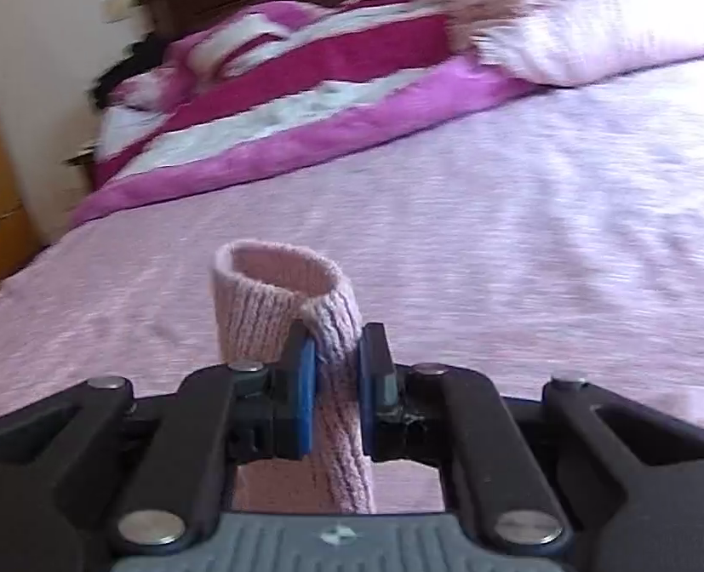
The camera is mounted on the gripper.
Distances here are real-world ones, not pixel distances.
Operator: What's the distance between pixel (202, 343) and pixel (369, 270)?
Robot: About 18.5 centimetres, straight-line.
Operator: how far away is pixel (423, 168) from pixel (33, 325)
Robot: About 61.9 centimetres apart.
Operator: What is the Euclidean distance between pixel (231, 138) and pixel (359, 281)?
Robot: They're about 96.1 centimetres apart.
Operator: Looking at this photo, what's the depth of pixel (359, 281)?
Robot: Roughly 63.9 centimetres.
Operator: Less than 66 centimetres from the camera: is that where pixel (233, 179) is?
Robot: No.
